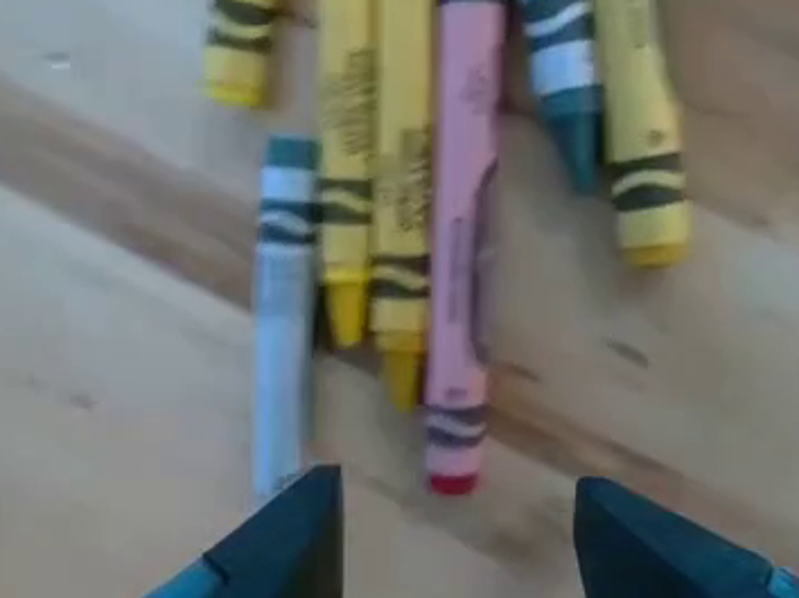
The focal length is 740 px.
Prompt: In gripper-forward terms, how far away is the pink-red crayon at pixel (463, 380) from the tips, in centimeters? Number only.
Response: 0.7

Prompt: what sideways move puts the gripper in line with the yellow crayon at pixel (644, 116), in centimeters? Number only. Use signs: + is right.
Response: 1.9

